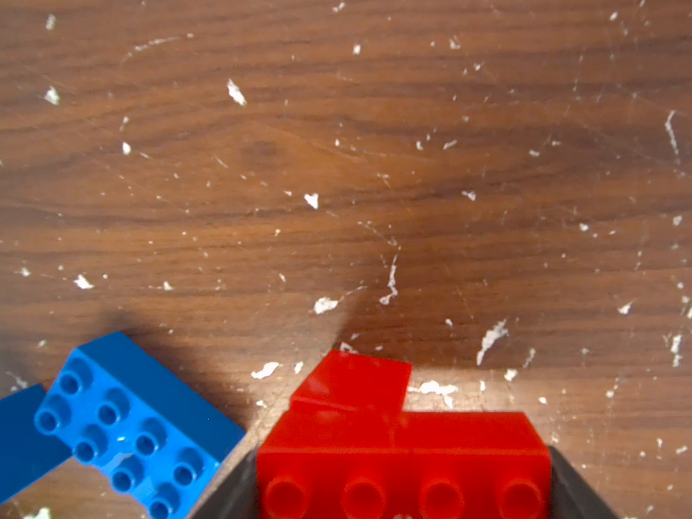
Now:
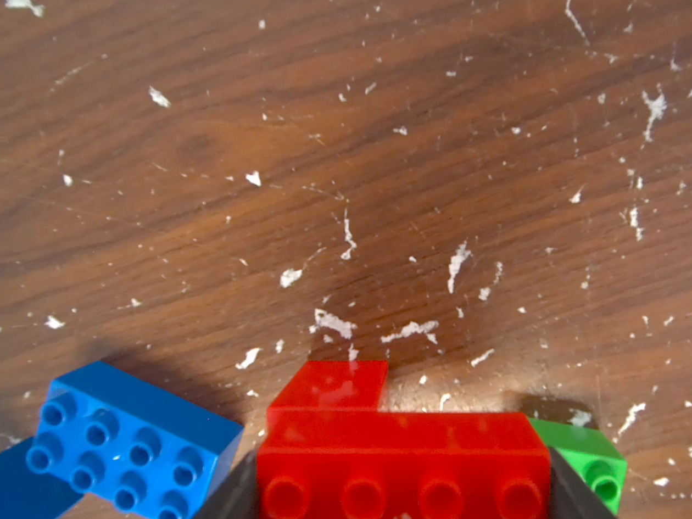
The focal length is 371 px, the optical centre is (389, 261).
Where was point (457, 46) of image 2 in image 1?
[547, 128]
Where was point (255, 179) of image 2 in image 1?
[313, 201]
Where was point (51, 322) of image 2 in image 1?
[80, 281]
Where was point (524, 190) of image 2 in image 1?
[576, 288]
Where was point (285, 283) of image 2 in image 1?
[318, 309]
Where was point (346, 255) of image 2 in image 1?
[385, 299]
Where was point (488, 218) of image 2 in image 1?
[534, 304]
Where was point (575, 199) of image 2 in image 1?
[623, 310]
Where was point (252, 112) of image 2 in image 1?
[326, 134]
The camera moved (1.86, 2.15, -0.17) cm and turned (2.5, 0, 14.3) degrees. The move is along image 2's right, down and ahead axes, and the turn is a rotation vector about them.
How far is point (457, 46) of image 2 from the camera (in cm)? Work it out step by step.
Match in image 1: (547, 128)
Lens distortion: small, but non-square pixels can throw off triangulation
Estimated depth ≈ 12.9 cm
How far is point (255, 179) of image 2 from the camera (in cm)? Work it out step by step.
Match in image 1: (313, 201)
Lens distortion: small
Corrected for the turn = (313, 201) rotated by (-2.5, 0, -14.3) degrees = (303, 238)
Disparity in y = 238 - 179 = 59 px
Pixels from centre = 238 - 261 = -23 px
Depth = (focal length × move down - pixels from centre × move ahead) / disparity = (371 × 2.15 - (-23) × (-0.17)) / 59 = (797.65 - 3.91) / 59 = 793.74 / 59 = 13.5 cm
